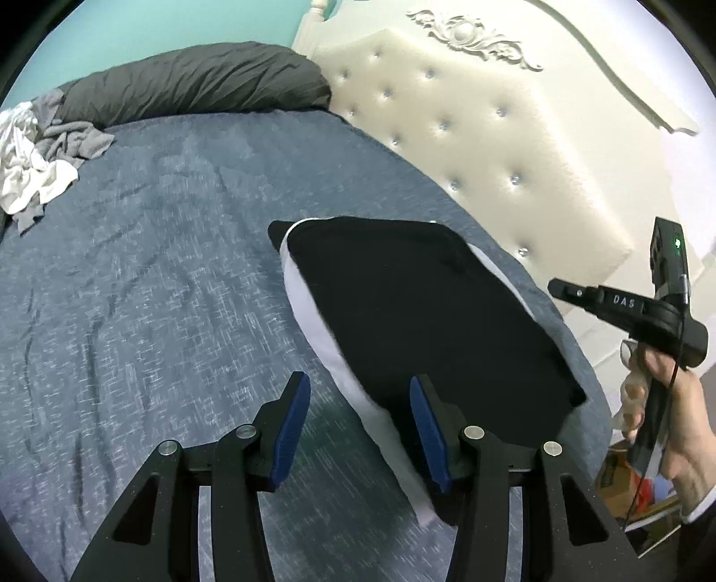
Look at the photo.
Q: Which sits further from the lens, the point at <280, 436> or the point at <555, 229>? Answer in a sentence.
A: Ranking the point at <555, 229> and the point at <280, 436> by depth, the farther comes out as the point at <555, 229>.
Q: If I drew a straight line from the point at <280, 436> to the point at <360, 530>, how long would it be, in millimetres? Roughly is fine. Answer in a sentence.
A: The distance from the point at <280, 436> to the point at <360, 530> is 172 millimeters.
Q: Camera distance of the point at <460, 347>, in millimetres? Roughly is fine. Answer in a sentence.
A: Along the camera's viewing axis, the point at <460, 347> is 213 millimeters out.
Q: Estimate depth: the point at <282, 507>. Use millimetres. Roughly is fine. Answer in a sentence.
A: The point at <282, 507> sits 168 millimeters from the camera.
